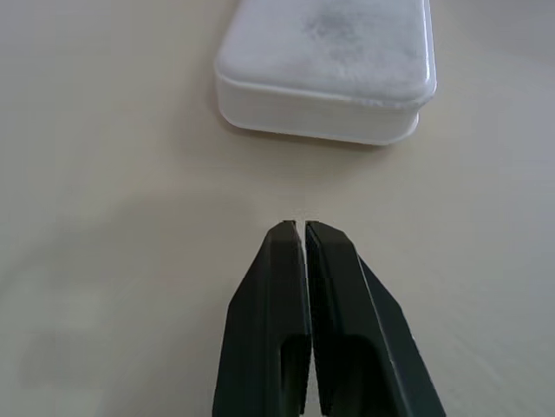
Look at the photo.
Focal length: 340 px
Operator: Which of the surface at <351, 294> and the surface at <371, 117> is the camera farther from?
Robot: surface at <371, 117>
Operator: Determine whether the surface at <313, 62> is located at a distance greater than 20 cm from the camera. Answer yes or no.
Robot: no
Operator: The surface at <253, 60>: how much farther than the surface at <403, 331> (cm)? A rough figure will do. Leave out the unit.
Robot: 6
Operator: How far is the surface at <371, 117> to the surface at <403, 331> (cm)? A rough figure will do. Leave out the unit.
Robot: 9
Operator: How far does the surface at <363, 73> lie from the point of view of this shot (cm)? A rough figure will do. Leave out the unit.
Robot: 12
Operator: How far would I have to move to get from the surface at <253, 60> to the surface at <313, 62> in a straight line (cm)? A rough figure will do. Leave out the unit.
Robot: 2
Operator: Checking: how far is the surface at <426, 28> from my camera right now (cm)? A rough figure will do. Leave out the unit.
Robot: 13
